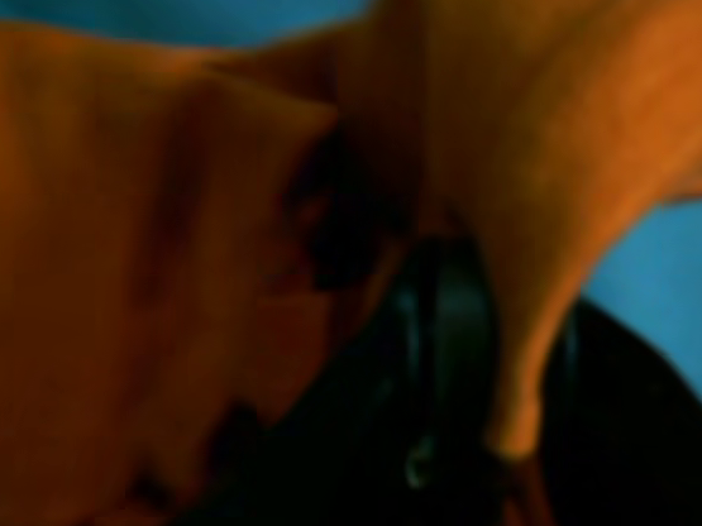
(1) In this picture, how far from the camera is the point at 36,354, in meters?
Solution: About 0.203 meters.
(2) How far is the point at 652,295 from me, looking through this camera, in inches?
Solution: Somewhere near 8.9 inches.
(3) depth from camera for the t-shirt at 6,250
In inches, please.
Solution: Maybe 8.0 inches.
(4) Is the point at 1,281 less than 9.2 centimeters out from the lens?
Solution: No
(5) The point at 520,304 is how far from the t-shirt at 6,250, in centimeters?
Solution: It's about 15.8 centimeters.
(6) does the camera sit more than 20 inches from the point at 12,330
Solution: No
